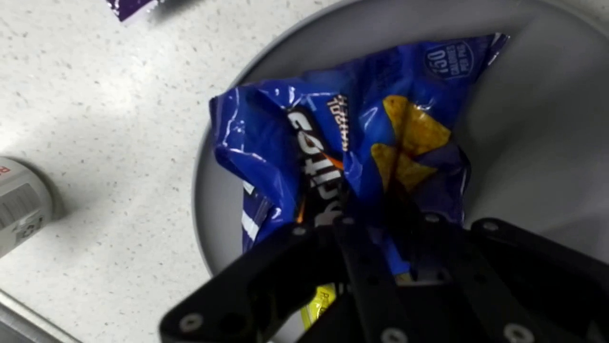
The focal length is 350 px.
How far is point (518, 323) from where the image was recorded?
0.235 feet

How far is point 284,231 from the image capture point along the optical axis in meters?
0.118

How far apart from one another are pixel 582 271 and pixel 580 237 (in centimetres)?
14.2

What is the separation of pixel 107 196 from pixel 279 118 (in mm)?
156

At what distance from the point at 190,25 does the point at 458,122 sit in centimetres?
15.3

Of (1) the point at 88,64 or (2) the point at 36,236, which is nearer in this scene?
(1) the point at 88,64

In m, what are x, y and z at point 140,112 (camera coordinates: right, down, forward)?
(-0.100, -0.033, 0.207)

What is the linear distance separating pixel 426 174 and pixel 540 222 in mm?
104

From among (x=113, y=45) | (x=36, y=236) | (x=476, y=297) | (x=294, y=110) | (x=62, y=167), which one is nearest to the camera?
(x=476, y=297)

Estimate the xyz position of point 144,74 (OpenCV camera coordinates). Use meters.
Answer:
(-0.093, -0.053, 0.197)

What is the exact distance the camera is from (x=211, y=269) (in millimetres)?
227

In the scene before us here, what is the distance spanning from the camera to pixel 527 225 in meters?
0.210

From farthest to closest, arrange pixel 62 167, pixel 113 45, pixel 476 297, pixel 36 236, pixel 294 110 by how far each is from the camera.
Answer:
pixel 36 236, pixel 62 167, pixel 113 45, pixel 294 110, pixel 476 297

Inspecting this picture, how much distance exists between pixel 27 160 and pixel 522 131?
303 millimetres

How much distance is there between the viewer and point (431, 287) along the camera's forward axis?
0.093 m

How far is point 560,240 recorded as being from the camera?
211 mm

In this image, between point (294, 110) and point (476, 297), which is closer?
point (476, 297)

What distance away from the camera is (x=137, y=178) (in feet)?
0.741

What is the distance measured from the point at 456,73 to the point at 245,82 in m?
0.101

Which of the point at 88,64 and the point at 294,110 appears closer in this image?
the point at 294,110

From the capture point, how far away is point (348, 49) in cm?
17.4

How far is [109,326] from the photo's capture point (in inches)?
11.33

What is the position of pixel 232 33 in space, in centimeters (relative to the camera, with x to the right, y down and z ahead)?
(-3.9, -7.1, 18.3)
